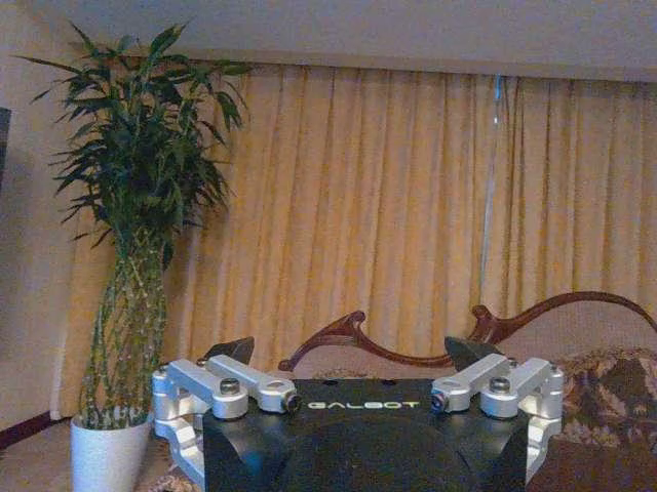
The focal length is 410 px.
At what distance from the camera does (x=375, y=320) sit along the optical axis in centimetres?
238.4

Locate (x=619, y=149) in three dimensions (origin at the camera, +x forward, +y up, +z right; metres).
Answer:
(2.367, 0.606, 1.711)

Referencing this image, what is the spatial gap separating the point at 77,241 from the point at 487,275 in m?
2.505

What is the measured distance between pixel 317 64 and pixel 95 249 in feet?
5.776

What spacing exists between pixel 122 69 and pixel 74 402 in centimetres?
200.9

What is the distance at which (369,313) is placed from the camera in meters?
2.361

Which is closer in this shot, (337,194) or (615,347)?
(615,347)

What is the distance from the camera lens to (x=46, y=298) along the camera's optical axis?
2335 mm

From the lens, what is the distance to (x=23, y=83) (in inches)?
81.71

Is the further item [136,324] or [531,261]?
[531,261]

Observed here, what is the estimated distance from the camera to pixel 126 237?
5.824 ft

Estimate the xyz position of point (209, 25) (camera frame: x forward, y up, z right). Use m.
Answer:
(2.080, 1.178, -0.627)

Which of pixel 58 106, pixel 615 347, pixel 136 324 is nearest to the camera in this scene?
pixel 615 347

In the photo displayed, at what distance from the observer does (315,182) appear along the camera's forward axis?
2456mm

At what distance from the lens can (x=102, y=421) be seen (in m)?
1.755

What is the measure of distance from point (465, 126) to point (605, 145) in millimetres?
830

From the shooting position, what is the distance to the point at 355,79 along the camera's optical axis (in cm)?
249.2

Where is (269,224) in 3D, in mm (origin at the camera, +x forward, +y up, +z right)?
(2457, 160, -371)

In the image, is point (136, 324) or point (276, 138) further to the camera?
point (276, 138)

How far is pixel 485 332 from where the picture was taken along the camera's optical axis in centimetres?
185.3

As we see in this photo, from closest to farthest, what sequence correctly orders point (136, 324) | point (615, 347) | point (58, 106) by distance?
point (615, 347) < point (136, 324) < point (58, 106)

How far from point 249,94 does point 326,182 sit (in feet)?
2.470

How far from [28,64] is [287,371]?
2.008 meters
